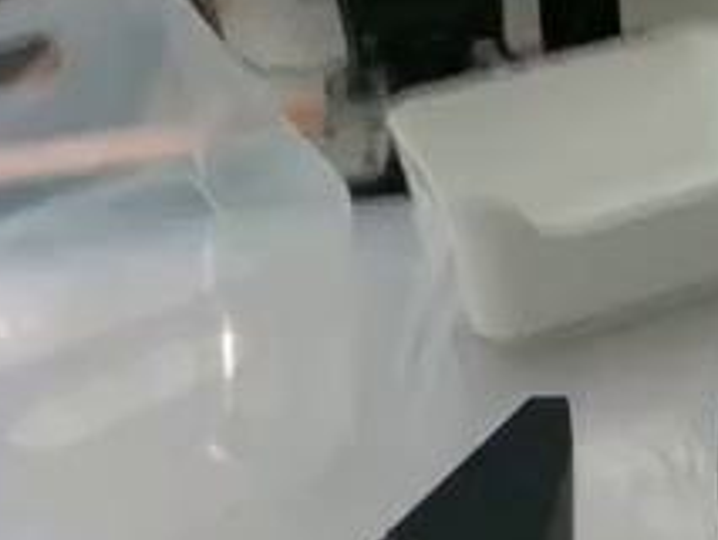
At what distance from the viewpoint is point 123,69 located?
0.427m

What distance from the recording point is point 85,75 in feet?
1.394

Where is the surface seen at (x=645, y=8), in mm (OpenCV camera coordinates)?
(281, -257, 1037)

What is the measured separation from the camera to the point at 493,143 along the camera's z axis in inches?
23.22

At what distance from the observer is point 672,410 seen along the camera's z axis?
44.7cm

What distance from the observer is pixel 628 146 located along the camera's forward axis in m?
0.602

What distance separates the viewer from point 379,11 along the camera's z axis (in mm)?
611

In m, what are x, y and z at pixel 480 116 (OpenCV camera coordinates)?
(0.067, -0.083, 0.585)

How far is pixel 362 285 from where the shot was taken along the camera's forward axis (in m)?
0.588

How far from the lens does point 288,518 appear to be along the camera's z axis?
44.5 centimetres

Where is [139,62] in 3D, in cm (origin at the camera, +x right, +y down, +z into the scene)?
(-8.0, -7.8, 42.8)

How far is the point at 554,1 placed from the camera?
0.995 meters

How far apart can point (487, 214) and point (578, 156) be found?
0.507ft

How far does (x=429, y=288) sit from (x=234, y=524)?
0.175 metres
